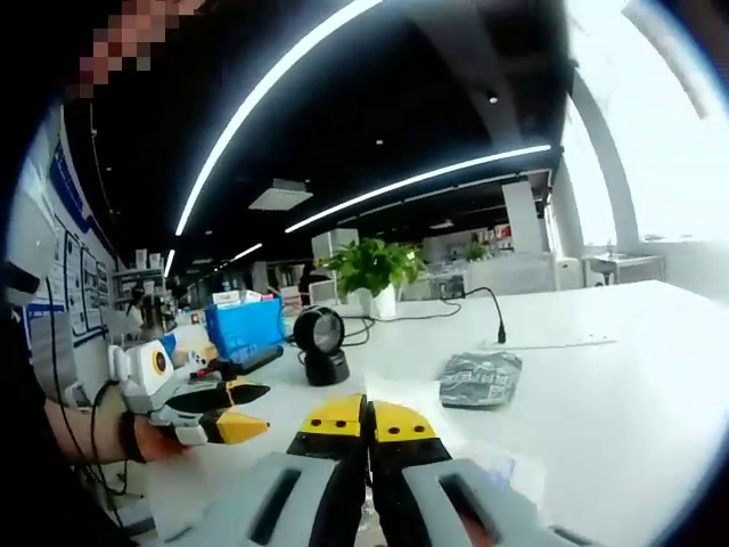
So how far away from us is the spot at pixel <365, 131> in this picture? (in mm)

2694 mm

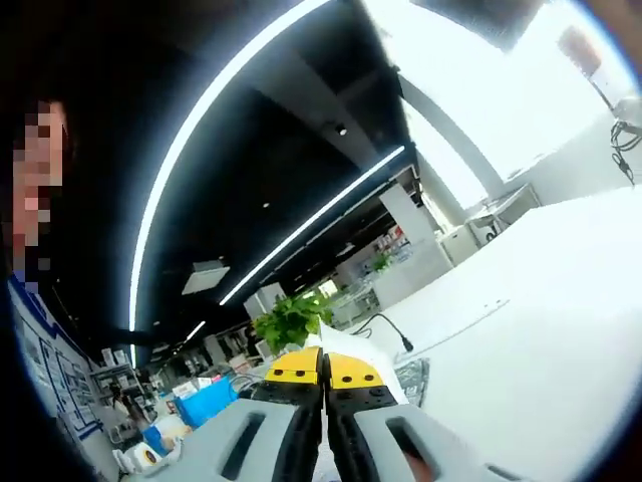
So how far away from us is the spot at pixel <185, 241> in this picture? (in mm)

2729 mm

